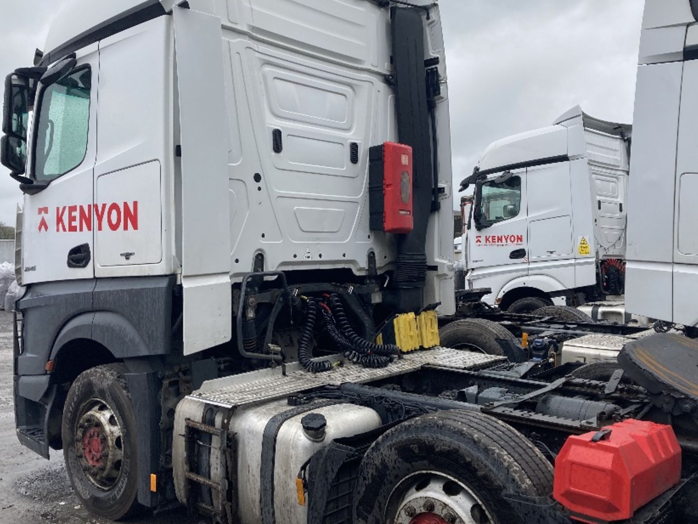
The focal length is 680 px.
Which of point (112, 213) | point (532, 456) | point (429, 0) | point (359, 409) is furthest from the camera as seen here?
point (429, 0)

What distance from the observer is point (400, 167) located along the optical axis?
4.84 metres

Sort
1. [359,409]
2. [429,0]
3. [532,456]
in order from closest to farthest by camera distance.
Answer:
[532,456] < [359,409] < [429,0]

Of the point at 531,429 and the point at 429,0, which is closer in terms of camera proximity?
the point at 531,429

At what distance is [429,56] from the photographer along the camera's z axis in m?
5.29

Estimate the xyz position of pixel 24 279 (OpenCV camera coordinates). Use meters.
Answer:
(-2.32, 0.12, 4.84)

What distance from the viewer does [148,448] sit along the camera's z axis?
3.80 m

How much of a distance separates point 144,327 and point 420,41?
3.05 m

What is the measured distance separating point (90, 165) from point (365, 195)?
189 centimetres

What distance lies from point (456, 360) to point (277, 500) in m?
1.85

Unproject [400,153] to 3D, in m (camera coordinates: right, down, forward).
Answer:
(0.37, -0.78, 4.84)

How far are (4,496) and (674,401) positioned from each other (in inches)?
176

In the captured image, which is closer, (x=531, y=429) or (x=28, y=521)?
(x=531, y=429)

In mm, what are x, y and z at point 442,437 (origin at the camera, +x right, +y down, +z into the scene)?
(363, 684, 2647)

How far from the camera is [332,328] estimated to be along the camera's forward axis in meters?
4.63

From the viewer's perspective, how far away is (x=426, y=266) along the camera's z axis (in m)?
5.31

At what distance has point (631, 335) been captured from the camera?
246 inches

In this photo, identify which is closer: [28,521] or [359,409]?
[359,409]

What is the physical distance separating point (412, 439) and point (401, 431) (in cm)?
9

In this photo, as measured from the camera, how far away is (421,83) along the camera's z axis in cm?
525

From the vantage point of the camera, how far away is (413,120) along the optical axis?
5.19m

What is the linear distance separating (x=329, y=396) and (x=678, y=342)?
1802 millimetres

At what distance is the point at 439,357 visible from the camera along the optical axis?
15.6ft
